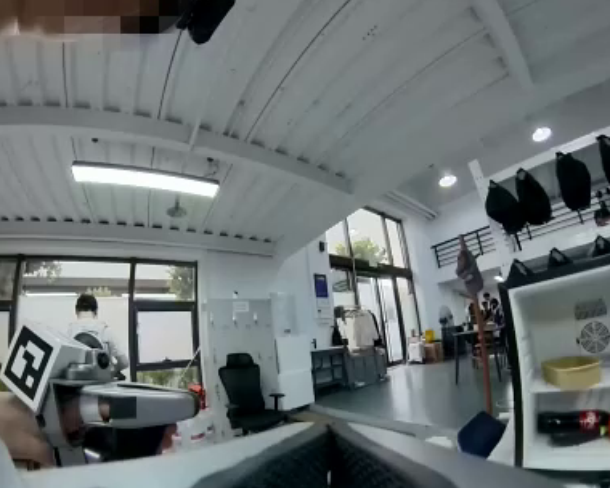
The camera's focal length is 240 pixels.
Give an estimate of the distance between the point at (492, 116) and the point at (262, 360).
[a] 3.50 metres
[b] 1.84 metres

[a]

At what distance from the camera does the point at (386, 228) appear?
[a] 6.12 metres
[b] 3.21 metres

[a]

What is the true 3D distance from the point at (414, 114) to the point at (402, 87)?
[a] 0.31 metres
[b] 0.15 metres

[a]

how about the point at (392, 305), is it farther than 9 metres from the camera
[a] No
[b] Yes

[a]

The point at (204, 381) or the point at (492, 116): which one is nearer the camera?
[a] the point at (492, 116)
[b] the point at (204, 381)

[a]

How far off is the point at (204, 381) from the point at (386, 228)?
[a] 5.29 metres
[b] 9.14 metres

[a]

